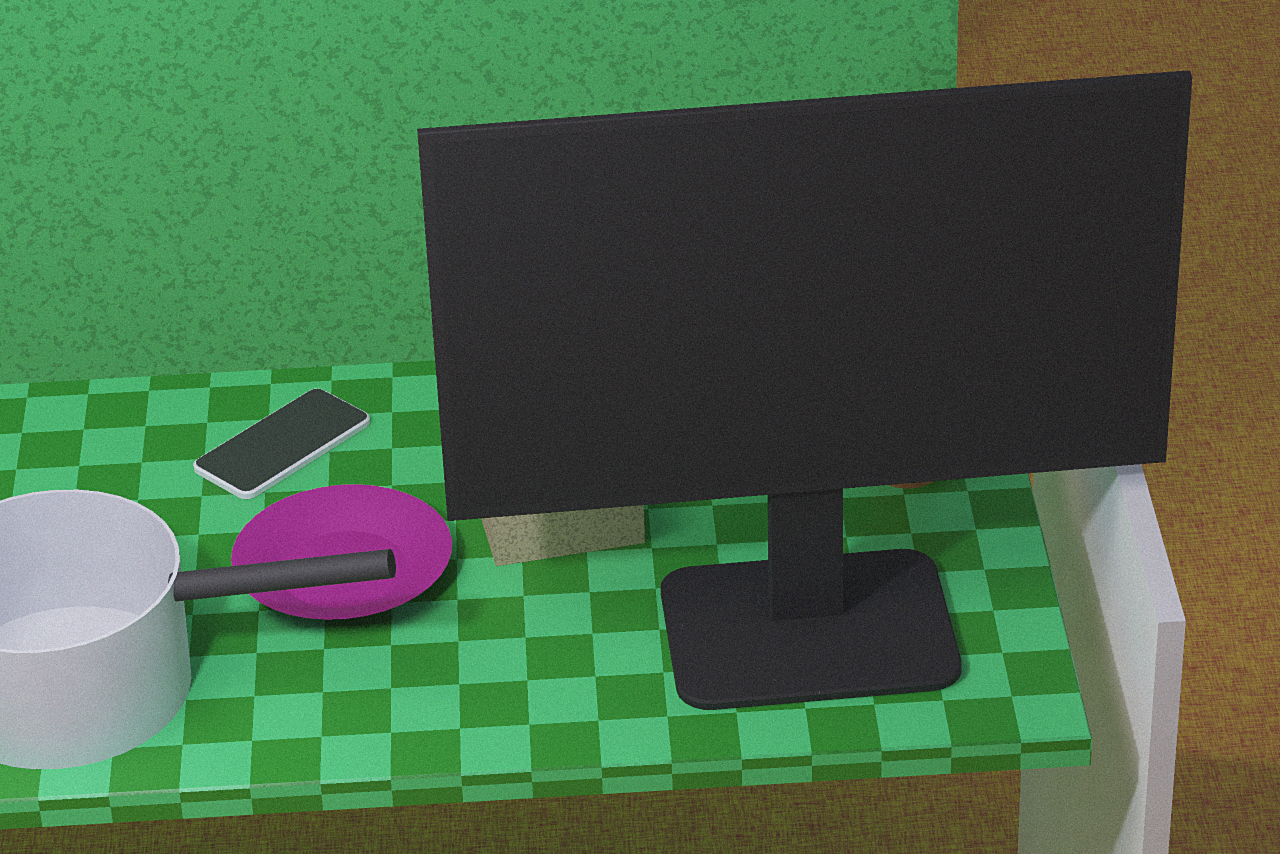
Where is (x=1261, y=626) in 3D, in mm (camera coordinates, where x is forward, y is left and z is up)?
(3978, -691, -222)

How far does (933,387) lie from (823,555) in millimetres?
177

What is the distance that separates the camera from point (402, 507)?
2907mm

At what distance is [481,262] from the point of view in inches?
100.65

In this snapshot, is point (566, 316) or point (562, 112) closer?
point (566, 316)

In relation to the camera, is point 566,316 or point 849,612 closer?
point 566,316

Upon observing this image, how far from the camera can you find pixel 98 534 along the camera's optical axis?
9.166ft

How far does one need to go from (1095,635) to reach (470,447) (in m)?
0.582

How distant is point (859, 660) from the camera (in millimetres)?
2744

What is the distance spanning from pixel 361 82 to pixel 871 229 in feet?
2.959

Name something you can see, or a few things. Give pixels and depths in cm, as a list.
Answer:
- plate (343, 532): 290.5 cm
- monitor (805, 336): 262.1 cm

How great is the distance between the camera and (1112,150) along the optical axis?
8.376 feet

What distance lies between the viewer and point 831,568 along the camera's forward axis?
2.762 m

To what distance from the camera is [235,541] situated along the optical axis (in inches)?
112.94

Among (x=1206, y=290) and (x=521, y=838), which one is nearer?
(x=521, y=838)

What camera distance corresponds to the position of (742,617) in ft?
9.156

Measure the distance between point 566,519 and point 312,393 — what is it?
1.041 ft

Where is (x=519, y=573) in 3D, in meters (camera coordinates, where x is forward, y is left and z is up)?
(2.861, 0.096, -0.117)
